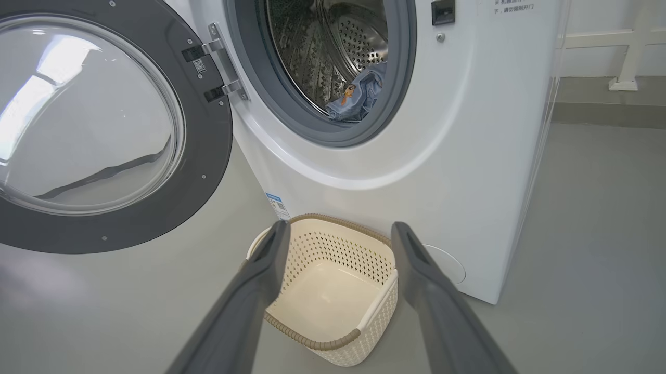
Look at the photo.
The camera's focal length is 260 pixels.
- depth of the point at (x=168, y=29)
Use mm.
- The photo places the point at (x=168, y=29) at a depth of 381 millimetres.
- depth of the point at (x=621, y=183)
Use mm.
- The photo places the point at (x=621, y=183) at a depth of 549 millimetres.
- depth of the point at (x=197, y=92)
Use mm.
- The photo places the point at (x=197, y=92) at a depth of 435 millimetres.
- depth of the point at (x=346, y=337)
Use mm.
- The photo places the point at (x=346, y=337) at a depth of 307 millimetres.
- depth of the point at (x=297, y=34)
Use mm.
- The photo places the point at (x=297, y=34) at a depth of 522 millimetres.
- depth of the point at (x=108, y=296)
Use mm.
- The photo places the point at (x=108, y=296) at a depth of 678 millimetres.
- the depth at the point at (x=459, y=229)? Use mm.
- Seen from the camera, the point at (x=459, y=229) lies at a depth of 352 millimetres.
